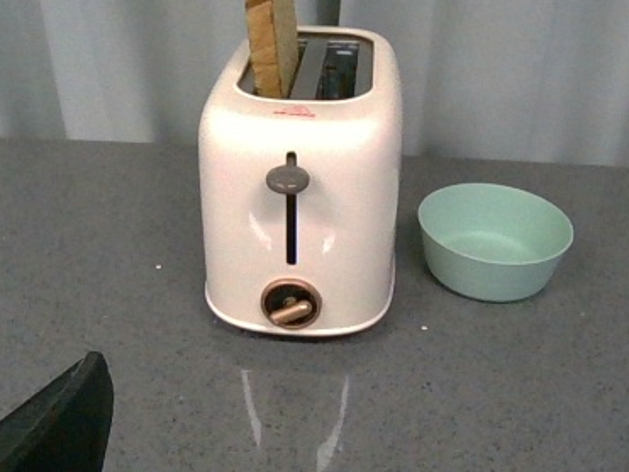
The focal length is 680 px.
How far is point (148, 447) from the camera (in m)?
0.394
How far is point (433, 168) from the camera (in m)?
0.729
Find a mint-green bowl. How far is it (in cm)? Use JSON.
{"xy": [497, 241], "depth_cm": 58.3}
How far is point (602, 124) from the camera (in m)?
0.719
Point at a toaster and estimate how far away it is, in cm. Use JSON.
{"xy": [299, 170], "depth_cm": 38.4}
